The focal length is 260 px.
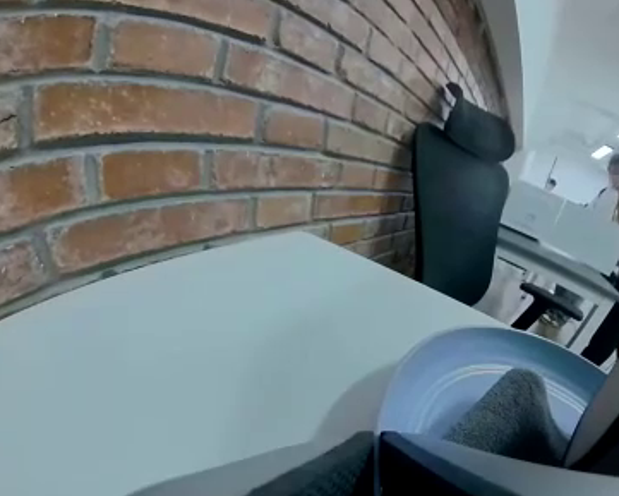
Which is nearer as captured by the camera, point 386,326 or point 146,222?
point 386,326

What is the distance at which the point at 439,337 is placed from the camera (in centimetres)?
15.6

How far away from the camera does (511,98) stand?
2.985ft

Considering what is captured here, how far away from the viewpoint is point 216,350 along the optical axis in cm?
19.2

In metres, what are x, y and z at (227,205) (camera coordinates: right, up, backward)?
(-0.107, 0.057, -0.351)

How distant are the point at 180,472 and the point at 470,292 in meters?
0.92

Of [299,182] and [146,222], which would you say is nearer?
[146,222]

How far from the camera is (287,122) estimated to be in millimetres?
371

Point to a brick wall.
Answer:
[84,95]

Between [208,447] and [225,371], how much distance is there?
0.189 ft

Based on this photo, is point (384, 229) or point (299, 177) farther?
point (384, 229)

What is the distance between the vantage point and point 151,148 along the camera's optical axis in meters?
0.26

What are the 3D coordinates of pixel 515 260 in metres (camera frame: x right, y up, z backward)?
(0.807, -0.012, -0.836)

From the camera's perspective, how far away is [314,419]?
14.3cm

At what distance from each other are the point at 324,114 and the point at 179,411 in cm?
42.4

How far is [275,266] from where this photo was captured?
0.33 m

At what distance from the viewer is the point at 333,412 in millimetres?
148

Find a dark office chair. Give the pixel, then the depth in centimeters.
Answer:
[458, 205], 69.2 centimeters

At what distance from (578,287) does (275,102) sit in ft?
3.74
